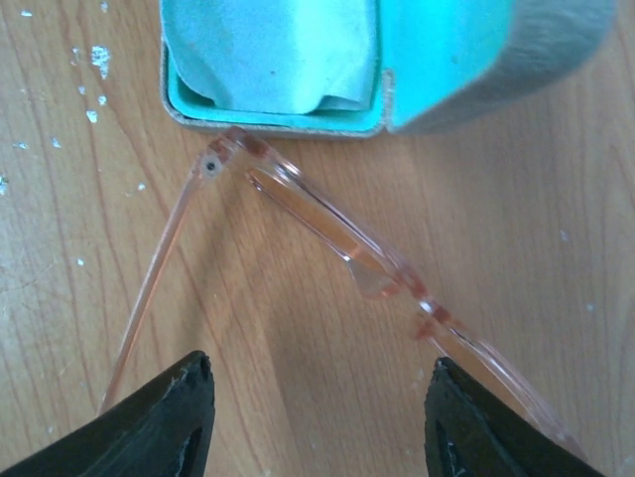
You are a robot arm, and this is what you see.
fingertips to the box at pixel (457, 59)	8.9 centimeters.
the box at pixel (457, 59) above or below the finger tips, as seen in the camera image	Above.
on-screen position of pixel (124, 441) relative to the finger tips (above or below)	Below.
